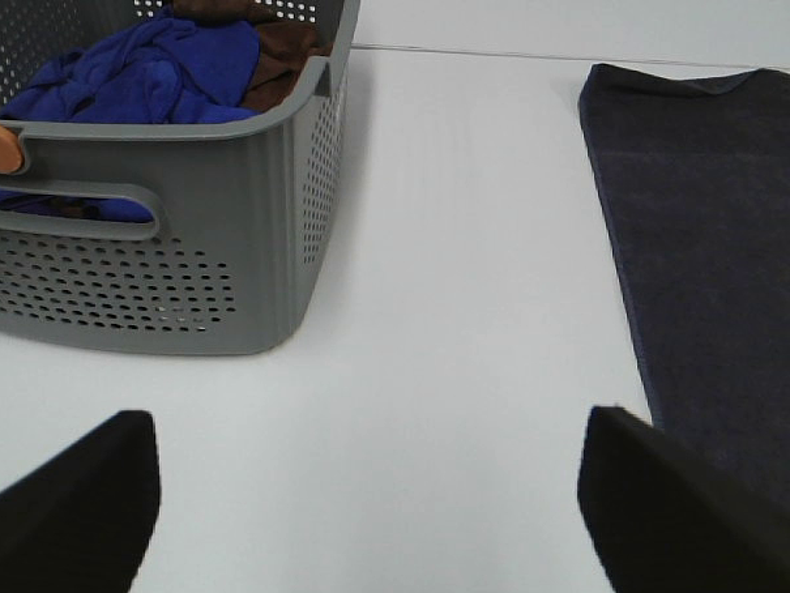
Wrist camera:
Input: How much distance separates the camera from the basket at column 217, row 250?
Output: about 34.2 centimetres
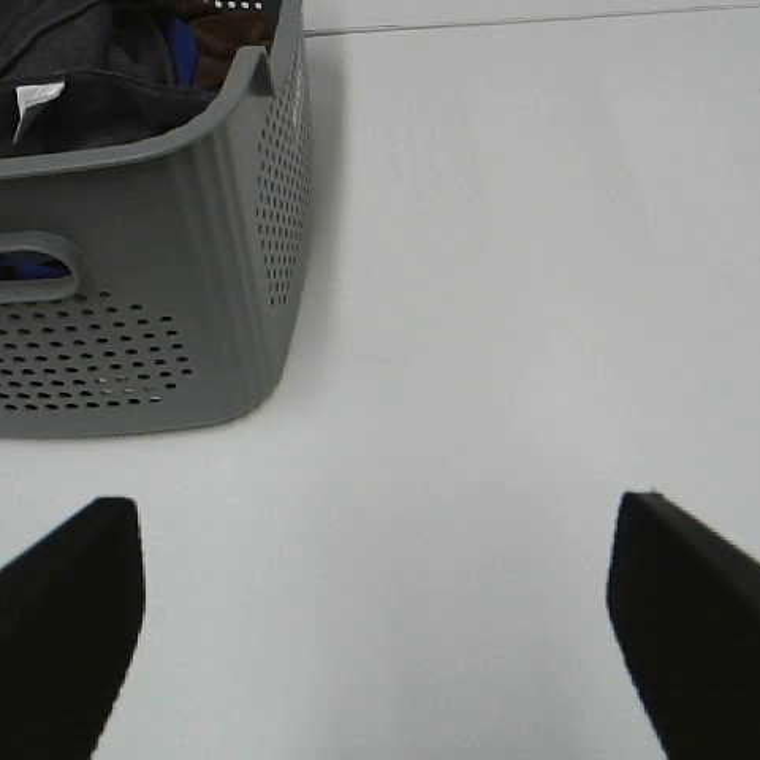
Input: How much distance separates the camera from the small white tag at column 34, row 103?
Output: about 41.2 centimetres
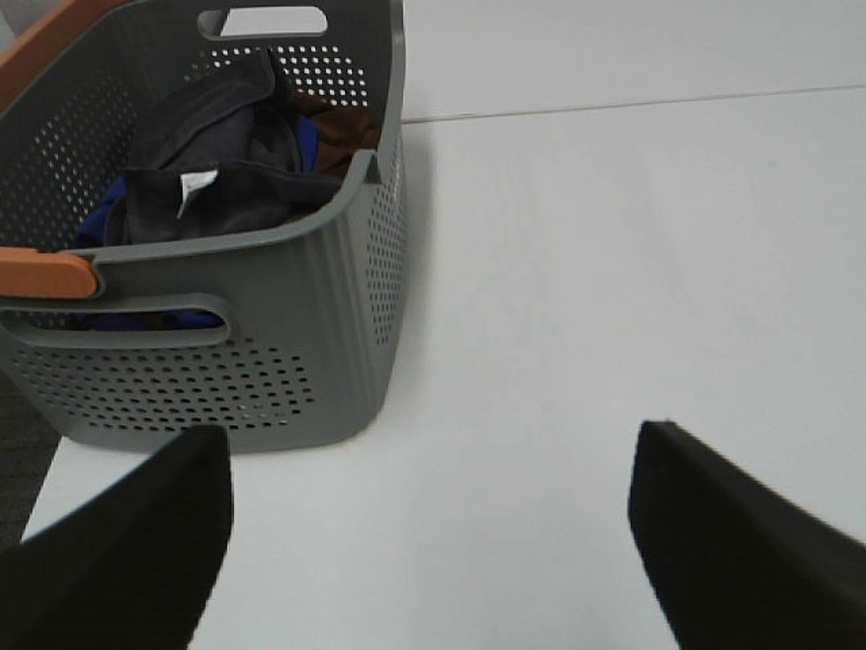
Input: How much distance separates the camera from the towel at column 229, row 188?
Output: about 47.4 centimetres
